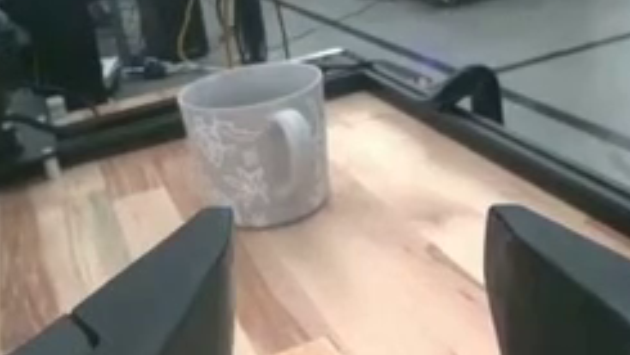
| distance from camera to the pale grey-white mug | 0.54 m |
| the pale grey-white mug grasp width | 0.09 m |
